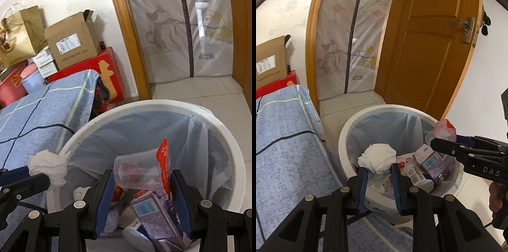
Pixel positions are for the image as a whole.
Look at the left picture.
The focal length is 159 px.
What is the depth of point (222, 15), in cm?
82.9
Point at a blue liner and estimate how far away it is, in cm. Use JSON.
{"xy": [194, 136], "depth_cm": 22.6}
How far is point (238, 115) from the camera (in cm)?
87.9
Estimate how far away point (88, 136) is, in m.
0.245
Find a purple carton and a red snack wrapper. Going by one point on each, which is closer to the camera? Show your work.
Purple carton: at (159, 221), depth ≈ 13.4 cm
Red snack wrapper: at (164, 164), depth ≈ 9.9 cm
Depths: 9.9 < 13.4
Closer to the camera: red snack wrapper
